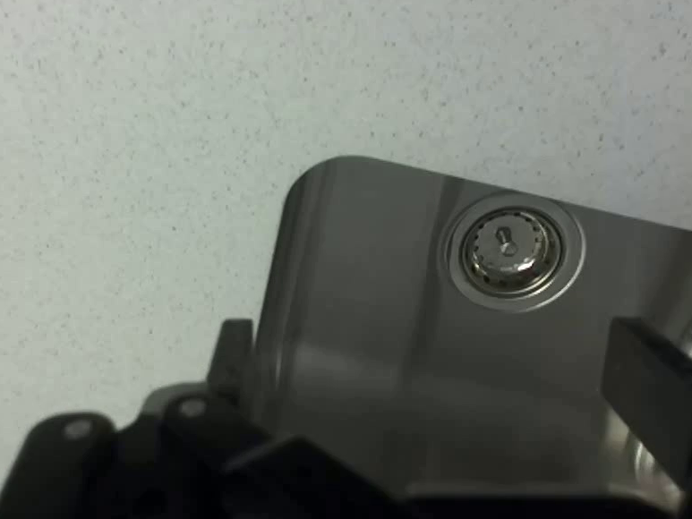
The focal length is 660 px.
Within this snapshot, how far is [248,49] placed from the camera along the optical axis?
14.28 inches

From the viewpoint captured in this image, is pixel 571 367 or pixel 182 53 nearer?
pixel 182 53

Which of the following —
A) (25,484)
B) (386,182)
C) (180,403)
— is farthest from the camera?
(386,182)

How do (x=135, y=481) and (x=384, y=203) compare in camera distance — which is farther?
(x=384, y=203)

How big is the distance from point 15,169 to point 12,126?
2.8cm

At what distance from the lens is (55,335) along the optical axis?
0.458 m

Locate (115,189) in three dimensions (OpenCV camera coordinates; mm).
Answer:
(-146, -44, 405)

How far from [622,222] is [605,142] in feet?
0.682

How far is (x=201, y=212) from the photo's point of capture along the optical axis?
1.338 ft

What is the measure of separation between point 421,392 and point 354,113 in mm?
347

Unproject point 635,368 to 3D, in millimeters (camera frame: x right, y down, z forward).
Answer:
(64, 24, 150)

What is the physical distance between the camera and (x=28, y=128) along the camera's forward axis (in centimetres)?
39.1

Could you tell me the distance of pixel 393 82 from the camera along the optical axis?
0.366 meters

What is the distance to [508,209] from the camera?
1.871ft

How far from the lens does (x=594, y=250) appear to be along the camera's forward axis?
574mm

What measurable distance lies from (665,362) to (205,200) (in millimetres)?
311

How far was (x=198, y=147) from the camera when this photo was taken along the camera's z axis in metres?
0.389

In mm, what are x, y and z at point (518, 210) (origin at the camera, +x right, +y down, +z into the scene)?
(146, -42, 570)

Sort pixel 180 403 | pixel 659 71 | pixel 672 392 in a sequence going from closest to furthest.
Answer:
1. pixel 180 403
2. pixel 672 392
3. pixel 659 71

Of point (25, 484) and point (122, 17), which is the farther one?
point (122, 17)

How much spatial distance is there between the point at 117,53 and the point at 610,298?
451 mm

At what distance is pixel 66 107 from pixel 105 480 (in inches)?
13.19

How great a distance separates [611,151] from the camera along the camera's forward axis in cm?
37.6
